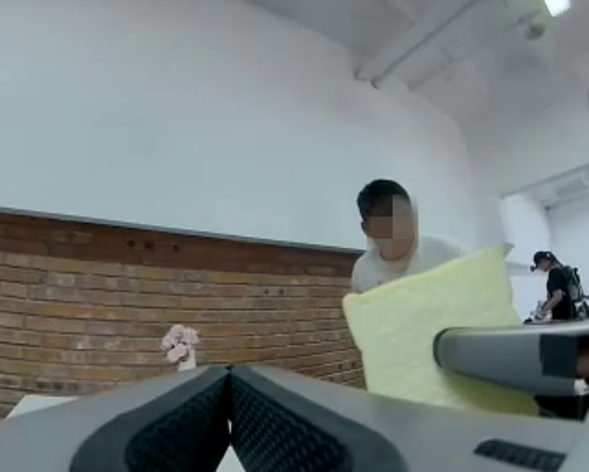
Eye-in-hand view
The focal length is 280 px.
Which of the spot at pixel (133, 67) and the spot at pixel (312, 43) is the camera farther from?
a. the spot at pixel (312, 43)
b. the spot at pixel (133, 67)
a
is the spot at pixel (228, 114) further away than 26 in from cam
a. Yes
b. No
a
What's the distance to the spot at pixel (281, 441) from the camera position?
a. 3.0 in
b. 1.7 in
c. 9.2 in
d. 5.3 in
a
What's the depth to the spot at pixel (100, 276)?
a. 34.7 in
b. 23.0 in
a
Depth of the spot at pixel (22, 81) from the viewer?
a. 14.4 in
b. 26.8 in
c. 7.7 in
b
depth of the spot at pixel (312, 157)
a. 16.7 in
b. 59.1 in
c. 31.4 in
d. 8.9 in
b
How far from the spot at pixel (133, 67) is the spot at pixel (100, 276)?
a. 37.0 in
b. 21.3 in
a
